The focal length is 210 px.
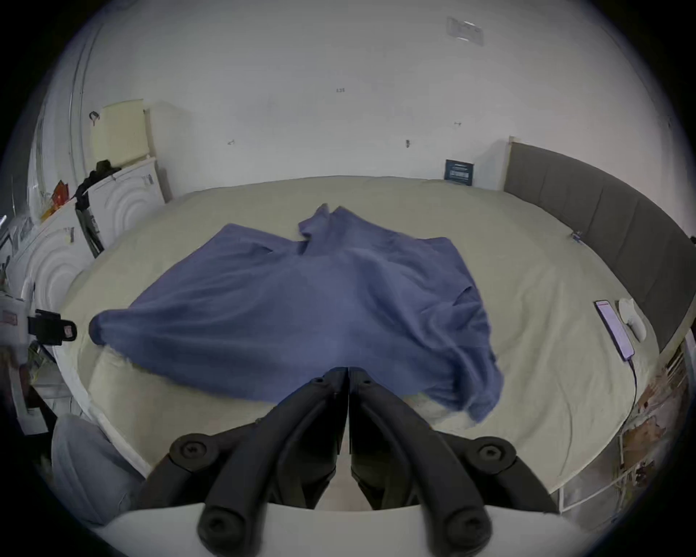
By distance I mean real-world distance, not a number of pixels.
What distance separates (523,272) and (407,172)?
86.9 cm

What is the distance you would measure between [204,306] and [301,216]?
331 mm

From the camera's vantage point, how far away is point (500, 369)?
179mm

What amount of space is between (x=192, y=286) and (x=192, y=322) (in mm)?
91

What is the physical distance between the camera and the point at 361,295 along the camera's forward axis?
253 mm

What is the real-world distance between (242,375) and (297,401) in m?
0.152

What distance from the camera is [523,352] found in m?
0.189

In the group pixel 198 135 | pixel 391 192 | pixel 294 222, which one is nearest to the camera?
pixel 294 222

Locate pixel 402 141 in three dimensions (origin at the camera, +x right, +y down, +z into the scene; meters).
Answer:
(0.277, -0.699, 0.874)

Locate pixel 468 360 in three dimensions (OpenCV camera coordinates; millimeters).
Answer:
(117, 79, 169)

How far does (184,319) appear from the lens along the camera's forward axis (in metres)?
0.226

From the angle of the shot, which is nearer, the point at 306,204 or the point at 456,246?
the point at 456,246

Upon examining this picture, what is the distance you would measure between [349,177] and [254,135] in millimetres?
594

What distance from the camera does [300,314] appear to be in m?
0.239

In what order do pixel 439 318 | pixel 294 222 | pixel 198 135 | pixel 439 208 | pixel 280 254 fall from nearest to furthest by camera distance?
pixel 439 318 < pixel 280 254 < pixel 294 222 < pixel 439 208 < pixel 198 135

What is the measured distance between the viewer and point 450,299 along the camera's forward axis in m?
0.239

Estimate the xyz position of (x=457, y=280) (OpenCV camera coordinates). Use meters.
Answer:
(0.154, 0.001, 0.264)

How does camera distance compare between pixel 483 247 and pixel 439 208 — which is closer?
pixel 483 247

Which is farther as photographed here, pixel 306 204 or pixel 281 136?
pixel 281 136

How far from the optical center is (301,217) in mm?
494

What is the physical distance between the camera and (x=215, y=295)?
10.52 inches

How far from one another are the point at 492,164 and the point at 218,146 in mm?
1588

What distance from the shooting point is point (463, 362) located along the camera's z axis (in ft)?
0.549
